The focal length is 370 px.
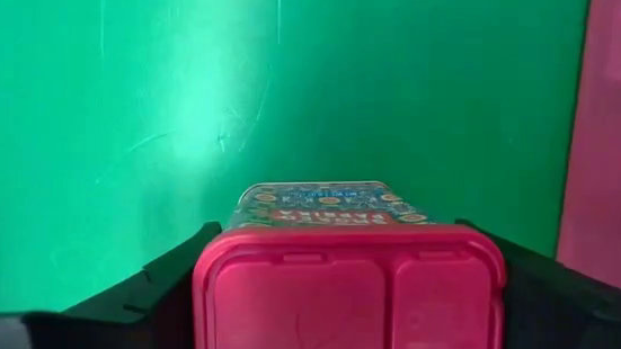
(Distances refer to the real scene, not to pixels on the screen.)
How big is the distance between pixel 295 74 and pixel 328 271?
0.098m

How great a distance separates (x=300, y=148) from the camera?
0.499ft

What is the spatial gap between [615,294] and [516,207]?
0.109 m

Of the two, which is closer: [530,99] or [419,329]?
[419,329]

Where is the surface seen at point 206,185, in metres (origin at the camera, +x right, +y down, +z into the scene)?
(-0.043, 0.004, 0.150)

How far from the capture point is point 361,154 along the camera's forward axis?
0.509 feet

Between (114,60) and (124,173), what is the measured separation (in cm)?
4.5

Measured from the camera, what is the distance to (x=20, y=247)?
145 mm

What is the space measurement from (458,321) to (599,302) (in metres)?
0.025

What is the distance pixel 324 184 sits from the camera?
150 mm

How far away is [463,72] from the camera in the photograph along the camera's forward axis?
0.156 meters

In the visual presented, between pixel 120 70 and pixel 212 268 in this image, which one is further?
pixel 120 70

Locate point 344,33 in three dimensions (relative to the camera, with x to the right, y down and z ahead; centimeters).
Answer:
(1.4, -5.7, 14.9)

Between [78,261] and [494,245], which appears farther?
[78,261]

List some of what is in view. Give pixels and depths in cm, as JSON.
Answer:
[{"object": "bright pink block", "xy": [347, 298], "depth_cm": 7.2}]

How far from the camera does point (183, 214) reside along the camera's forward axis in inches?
5.91

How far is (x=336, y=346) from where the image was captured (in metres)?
0.073

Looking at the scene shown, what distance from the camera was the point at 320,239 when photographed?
0.072 m
